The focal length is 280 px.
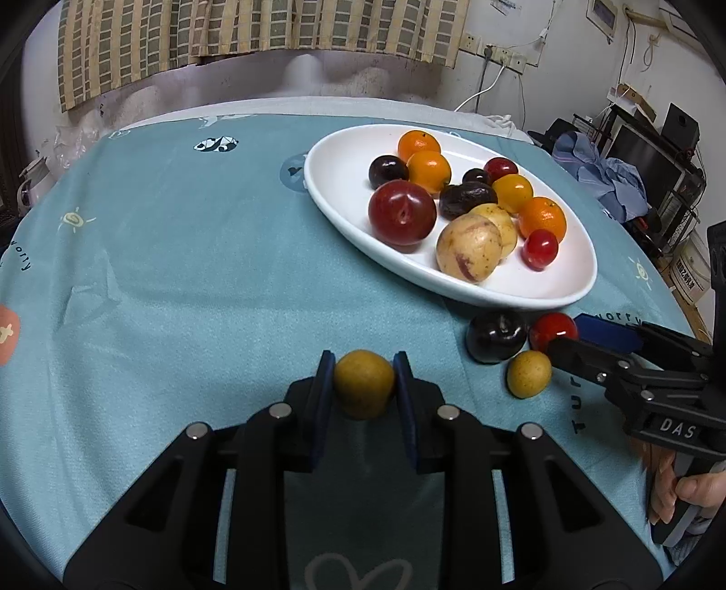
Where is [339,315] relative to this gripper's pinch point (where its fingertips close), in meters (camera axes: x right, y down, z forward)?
(-0.012, -0.020, 0.014)

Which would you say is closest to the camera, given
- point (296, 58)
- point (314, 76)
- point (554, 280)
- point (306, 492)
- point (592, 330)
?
point (306, 492)

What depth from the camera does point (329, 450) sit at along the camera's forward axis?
10.2 cm

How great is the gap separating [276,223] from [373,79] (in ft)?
3.066

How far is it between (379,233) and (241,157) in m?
0.190

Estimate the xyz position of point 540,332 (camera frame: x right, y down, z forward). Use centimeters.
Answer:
(10.4, 2.6, 13.8)

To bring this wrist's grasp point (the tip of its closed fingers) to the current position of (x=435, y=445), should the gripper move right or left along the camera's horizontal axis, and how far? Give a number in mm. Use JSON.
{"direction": "right", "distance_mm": 21}

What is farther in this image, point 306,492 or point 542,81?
point 542,81

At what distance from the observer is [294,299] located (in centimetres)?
14.8

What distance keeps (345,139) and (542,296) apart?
0.708 ft

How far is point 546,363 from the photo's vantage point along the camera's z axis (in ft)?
0.395

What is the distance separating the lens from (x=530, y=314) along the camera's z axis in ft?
0.522

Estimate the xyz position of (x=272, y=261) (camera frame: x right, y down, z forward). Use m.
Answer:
(-0.055, -0.016, 0.163)

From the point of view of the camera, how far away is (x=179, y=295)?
0.137 metres

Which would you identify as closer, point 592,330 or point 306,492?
point 306,492

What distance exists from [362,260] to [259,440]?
12.6cm

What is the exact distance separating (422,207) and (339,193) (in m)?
0.076

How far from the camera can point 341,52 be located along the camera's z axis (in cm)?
69.2

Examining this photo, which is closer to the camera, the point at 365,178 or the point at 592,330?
the point at 592,330

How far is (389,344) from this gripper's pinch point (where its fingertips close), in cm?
1.7

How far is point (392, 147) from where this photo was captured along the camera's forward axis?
270 millimetres

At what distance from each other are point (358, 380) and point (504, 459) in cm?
6.1

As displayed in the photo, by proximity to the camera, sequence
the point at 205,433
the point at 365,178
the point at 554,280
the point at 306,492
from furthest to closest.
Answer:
the point at 365,178
the point at 554,280
the point at 306,492
the point at 205,433

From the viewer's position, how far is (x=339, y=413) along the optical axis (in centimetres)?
11.3

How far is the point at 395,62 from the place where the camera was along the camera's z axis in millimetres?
750

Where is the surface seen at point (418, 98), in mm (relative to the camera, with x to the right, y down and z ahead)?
(212, -723, 874)

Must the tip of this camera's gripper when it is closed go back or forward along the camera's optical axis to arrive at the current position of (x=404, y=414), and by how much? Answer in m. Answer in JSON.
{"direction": "back", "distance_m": 0.045}
